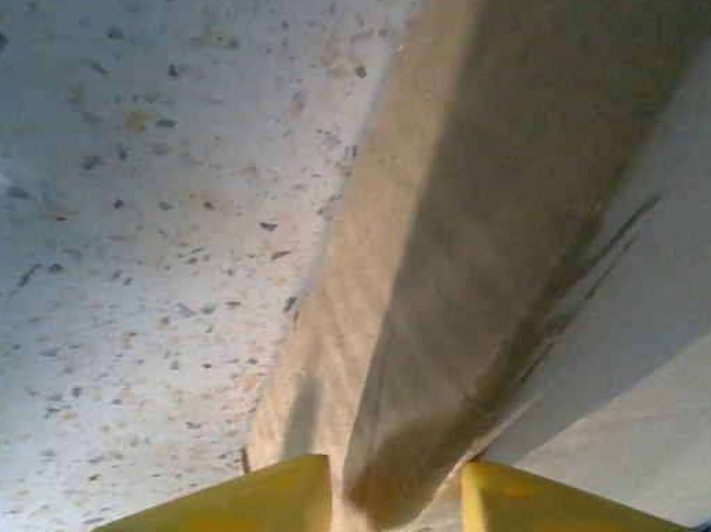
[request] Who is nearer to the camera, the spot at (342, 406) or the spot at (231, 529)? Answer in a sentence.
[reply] Pretty sure it's the spot at (231, 529).
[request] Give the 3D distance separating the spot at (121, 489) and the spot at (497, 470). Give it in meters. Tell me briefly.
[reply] Roughly 0.10 m.
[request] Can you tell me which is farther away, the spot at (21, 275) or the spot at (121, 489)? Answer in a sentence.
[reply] The spot at (121, 489) is the more distant one.
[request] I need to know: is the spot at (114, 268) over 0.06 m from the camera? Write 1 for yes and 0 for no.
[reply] 1
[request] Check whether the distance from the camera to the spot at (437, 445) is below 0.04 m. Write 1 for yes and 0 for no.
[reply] 0
